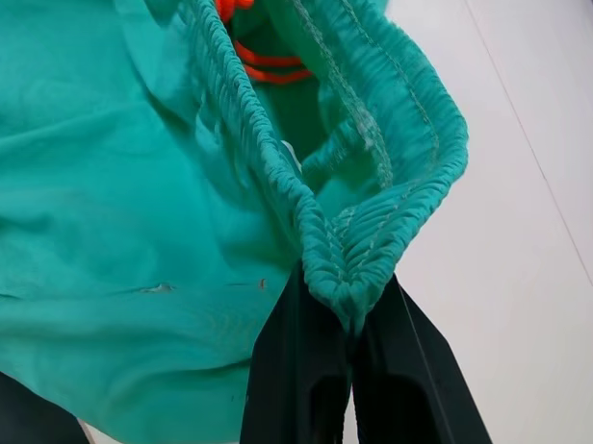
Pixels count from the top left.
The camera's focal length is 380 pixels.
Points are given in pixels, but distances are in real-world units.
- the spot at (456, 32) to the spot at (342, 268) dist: 331 mm
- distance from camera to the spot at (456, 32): 322 mm
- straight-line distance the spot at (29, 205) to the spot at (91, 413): 83 mm
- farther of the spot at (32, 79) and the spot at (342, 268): the spot at (32, 79)
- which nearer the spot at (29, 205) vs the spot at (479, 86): the spot at (29, 205)
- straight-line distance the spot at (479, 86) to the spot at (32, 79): 322 mm
